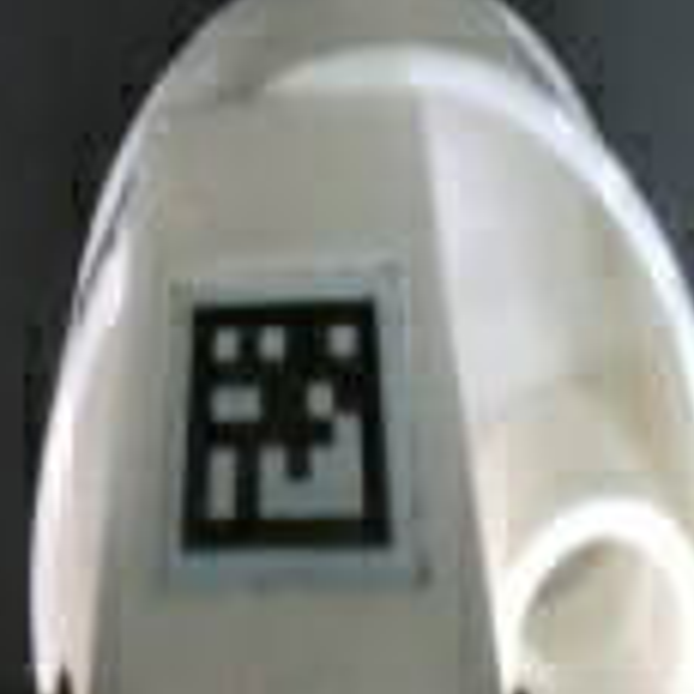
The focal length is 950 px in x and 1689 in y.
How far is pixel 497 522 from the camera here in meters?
0.159

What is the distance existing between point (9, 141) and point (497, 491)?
87 millimetres

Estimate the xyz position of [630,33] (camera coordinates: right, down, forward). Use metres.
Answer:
(0.045, -0.028, 0.159)

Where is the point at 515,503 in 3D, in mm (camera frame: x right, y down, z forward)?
(27, 14, 157)

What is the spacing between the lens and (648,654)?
0.164 meters

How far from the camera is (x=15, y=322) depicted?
0.159 m

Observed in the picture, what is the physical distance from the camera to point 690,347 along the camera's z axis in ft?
0.468

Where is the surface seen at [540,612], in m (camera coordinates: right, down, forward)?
(0.034, 0.026, 0.177)

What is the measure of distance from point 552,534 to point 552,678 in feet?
0.099

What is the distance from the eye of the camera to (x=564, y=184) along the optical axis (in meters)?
0.151

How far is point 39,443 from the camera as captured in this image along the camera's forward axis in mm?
166

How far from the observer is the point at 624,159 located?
16.4 cm

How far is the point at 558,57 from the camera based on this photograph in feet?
0.519

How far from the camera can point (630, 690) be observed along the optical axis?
0.165 meters

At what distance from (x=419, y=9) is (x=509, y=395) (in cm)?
4.2

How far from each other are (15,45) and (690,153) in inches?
4.37

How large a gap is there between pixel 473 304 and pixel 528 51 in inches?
0.95

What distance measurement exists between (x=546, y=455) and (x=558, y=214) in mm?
22
